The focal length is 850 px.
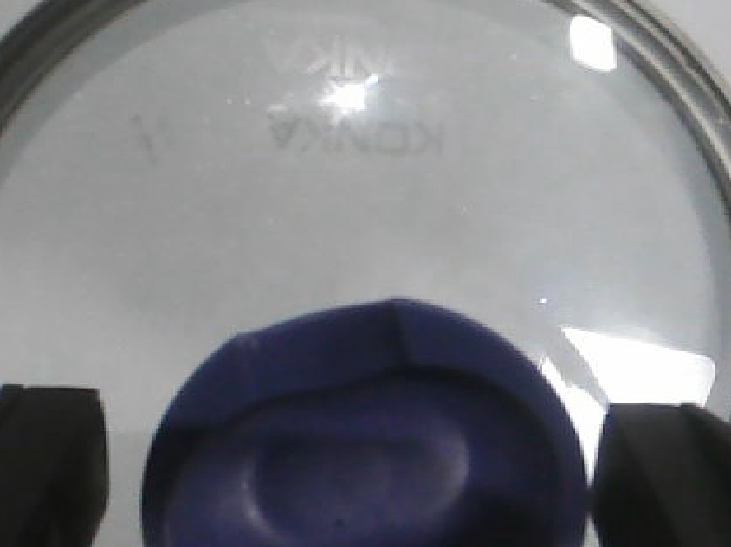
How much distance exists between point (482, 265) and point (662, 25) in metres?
0.06

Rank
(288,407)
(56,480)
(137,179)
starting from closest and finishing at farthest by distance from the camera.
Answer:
(56,480) < (288,407) < (137,179)

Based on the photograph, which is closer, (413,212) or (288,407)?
(288,407)

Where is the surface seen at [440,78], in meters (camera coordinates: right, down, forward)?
(0.014, -0.037, 0.160)

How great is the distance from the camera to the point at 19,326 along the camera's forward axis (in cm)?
16.8

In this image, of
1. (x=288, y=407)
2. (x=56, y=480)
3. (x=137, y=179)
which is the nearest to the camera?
(x=56, y=480)

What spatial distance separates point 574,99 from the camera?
0.530ft

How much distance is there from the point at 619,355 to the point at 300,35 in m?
0.09

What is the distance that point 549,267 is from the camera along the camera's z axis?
0.17m

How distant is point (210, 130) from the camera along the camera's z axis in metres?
0.16

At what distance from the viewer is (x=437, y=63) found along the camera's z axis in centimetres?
15.9

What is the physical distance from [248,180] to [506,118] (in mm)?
51

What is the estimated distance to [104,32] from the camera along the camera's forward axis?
156 millimetres

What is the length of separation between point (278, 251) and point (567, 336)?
0.199ft

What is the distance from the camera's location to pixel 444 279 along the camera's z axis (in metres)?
0.17

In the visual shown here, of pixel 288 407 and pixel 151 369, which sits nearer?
pixel 288 407

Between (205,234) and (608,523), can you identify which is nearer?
(608,523)

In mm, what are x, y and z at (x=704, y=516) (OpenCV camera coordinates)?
(33, 24, 86)

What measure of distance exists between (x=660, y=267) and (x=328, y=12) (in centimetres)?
8.2

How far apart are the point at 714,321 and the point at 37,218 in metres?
0.14

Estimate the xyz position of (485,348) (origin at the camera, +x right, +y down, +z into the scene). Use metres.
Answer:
(0.016, 0.010, 0.115)

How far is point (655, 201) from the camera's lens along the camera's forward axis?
0.17m

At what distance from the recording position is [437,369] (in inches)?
4.55
